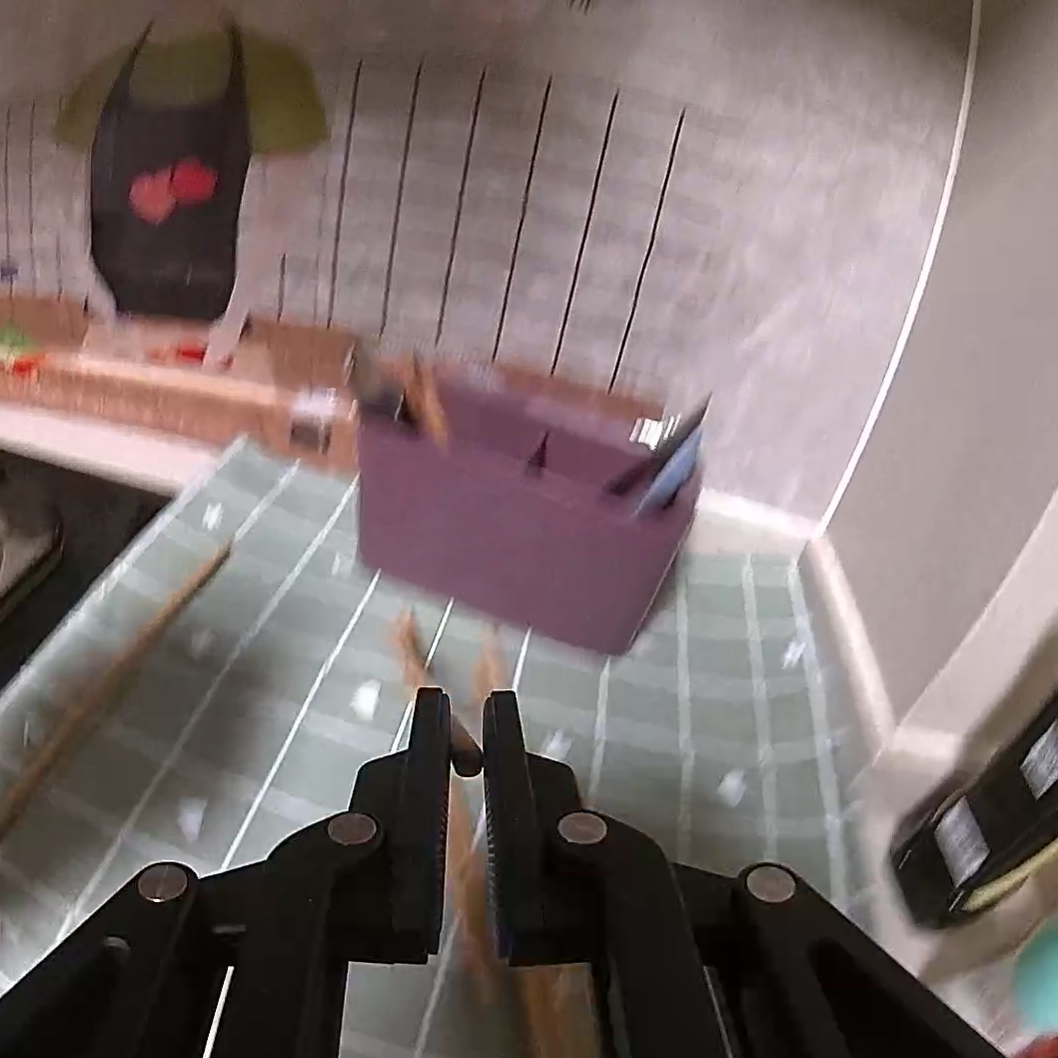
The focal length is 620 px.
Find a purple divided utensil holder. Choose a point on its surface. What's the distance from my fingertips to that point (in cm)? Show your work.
Where the fingertips would meet: at (472, 718), depth ≈ 12.9 cm
Purple divided utensil holder: at (538, 548), depth ≈ 32.4 cm
Ahead = object depth - fingertip depth = 32.4 - 12.9 = 19.5 cm
Right of the fingertips ≈ 3.7 cm
Down from the fingertips ≈ -3.7 cm
Straight-line distance = sqrt(ahead^2 + right^2 + down^2) = sqrt(19.5^2 + 3.7^2 + (-3.7)^2) = 20.2 cm
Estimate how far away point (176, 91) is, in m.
0.32
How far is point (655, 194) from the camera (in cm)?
31.4
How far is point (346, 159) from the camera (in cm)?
33.8
